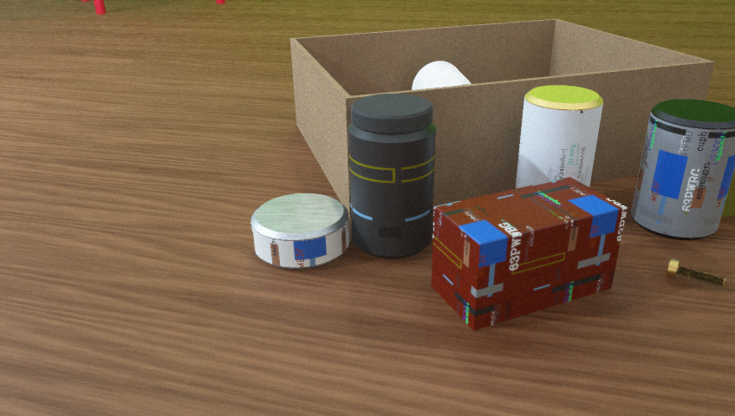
Estimate the true distance between the point at (494, 159) and the bolt @ (691, 273). I need it in centimeters. Answer: about 20.9 cm
Camera distance of the point at (456, 100) in centimeters? Answer: about 55.7 cm
The can @ (685, 169) and the box @ (524, 250): distance in centimeters? Answer: about 19.4 cm
